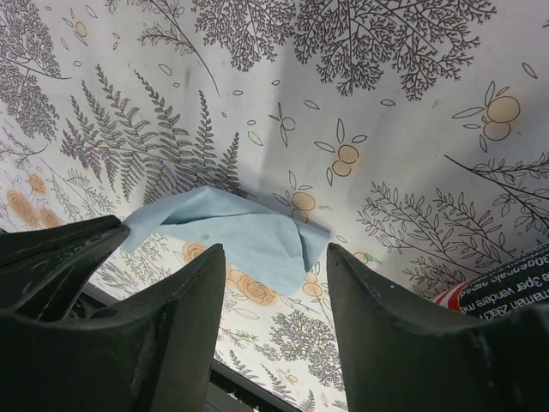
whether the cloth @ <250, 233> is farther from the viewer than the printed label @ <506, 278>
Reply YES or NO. YES
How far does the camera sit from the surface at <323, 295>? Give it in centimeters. Approximately 20.5 cm.
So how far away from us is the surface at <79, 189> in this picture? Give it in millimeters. Roughly 262 mm.
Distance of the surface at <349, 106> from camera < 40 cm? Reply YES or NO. YES
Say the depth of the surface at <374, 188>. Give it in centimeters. 15.7 cm, roughly.
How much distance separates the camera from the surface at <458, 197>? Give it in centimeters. The camera is 14.3 cm from the surface at <458, 197>.
